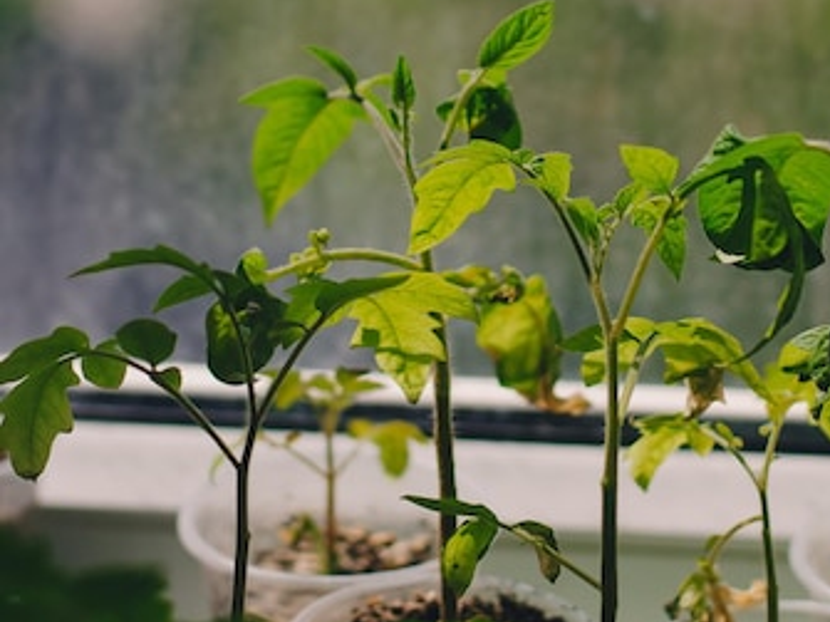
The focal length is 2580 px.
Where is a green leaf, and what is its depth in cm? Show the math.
Position in the image: (154, 261)
Edges: (73, 273), (214, 273)
Size in the image = 214 - 73 = 141 px
Actual size ≈ 2.7 cm
Depth = focal length * actual size / size in the image = 2580 * 2.7 / 141 = 49.4 cm
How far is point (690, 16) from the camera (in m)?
0.712
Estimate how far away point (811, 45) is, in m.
0.707
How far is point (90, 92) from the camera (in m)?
0.746
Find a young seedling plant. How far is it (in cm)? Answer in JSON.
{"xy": [647, 206], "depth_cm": 53.2}
